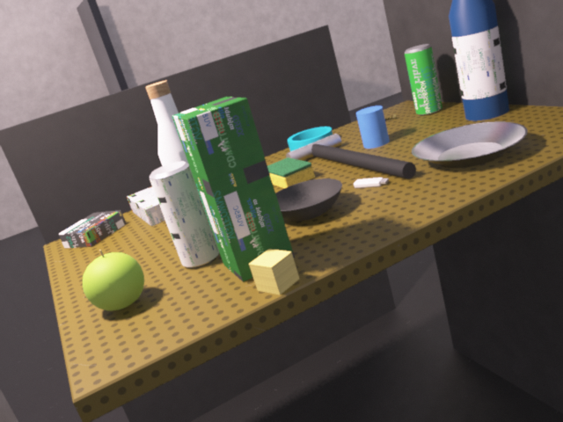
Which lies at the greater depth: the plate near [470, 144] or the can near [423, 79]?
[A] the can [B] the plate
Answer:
[A] the can
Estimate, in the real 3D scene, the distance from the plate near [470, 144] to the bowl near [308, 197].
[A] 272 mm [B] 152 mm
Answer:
[A] 272 mm
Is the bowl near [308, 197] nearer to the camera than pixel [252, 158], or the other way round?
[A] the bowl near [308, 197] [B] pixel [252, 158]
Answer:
[B] pixel [252, 158]
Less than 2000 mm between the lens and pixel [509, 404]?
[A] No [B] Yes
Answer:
[B] Yes
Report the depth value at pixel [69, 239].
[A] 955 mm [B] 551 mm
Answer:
[A] 955 mm
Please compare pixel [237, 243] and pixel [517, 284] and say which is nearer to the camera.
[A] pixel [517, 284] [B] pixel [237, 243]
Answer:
[B] pixel [237, 243]
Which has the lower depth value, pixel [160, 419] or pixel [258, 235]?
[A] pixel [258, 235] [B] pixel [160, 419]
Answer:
[A] pixel [258, 235]
